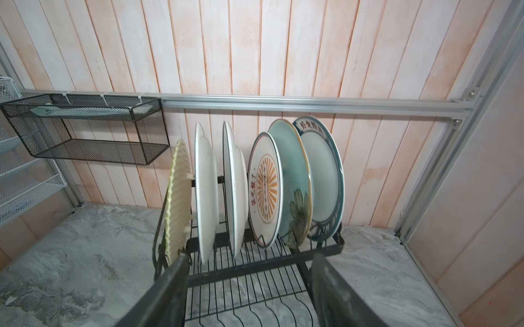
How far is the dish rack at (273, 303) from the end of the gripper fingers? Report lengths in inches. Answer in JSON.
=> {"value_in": 16.5}
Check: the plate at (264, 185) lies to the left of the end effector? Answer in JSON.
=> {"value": false}
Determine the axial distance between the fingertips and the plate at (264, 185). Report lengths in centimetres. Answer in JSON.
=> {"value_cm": 21.1}
